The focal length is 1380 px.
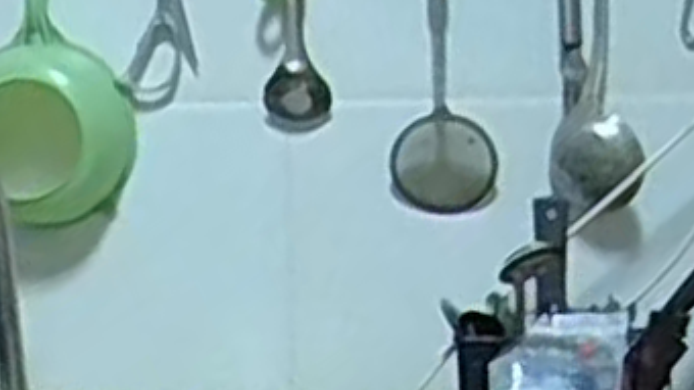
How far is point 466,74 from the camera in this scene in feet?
4.077

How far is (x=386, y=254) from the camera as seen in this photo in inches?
49.81

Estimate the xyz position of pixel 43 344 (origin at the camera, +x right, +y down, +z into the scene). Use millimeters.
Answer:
(-290, 143, 1315)

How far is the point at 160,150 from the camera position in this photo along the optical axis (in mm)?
1292

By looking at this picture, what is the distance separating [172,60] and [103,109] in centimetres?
7.8

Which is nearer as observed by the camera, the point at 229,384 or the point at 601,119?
the point at 601,119

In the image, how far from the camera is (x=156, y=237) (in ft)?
4.308

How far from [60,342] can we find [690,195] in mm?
601

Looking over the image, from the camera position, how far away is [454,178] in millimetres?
1252

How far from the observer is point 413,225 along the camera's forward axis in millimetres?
1255

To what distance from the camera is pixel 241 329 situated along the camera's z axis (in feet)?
4.339

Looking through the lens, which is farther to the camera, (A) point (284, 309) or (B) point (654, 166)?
(A) point (284, 309)

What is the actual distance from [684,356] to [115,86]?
1.836ft

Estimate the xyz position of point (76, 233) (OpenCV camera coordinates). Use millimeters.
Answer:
(-254, 37, 1293)

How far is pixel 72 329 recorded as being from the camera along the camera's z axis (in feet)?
4.305

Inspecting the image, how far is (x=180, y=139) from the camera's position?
1.291m

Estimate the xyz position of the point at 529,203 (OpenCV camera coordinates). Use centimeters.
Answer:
(15.8, 0.7, 119.2)

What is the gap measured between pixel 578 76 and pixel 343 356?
0.336m

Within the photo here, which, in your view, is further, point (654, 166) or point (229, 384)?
point (229, 384)

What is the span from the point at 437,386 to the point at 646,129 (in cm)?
29.1

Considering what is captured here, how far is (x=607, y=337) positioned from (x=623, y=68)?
248 millimetres
